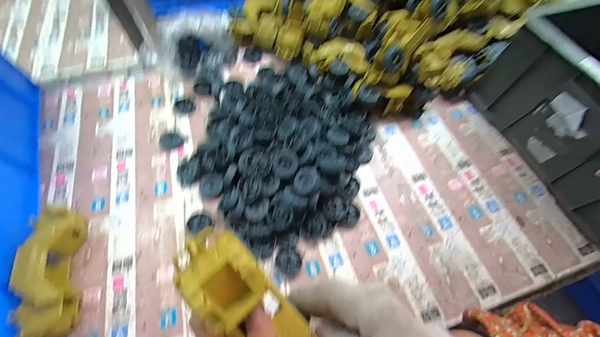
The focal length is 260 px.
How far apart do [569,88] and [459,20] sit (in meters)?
0.23

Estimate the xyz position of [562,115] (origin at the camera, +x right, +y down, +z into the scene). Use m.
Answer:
(0.385, -0.078, 0.385)

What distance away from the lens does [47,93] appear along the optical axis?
51.2 centimetres

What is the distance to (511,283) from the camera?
385 millimetres

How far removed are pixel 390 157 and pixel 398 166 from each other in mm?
21

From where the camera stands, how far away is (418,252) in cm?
40.0

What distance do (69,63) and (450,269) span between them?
82.4 centimetres

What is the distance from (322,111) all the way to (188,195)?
0.868ft

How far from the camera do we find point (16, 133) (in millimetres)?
422

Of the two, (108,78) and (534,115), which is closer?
(534,115)

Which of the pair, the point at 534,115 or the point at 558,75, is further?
the point at 534,115

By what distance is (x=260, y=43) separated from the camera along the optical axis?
562 millimetres

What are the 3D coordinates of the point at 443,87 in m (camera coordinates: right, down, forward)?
(0.288, -0.163, 0.526)

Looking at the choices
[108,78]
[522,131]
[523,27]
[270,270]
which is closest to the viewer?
[270,270]

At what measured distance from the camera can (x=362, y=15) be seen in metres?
0.50

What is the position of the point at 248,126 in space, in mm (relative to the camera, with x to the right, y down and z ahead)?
(-87, -71, 444)

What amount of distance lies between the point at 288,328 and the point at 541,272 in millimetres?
401

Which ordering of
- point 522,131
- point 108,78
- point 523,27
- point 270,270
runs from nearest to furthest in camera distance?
point 270,270 < point 523,27 < point 522,131 < point 108,78

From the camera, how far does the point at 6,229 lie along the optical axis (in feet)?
1.17

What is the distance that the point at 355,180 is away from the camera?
1.457 ft

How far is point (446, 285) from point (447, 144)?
25.2 centimetres

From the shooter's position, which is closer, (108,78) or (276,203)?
(276,203)

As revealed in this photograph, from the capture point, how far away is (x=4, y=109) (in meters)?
0.42
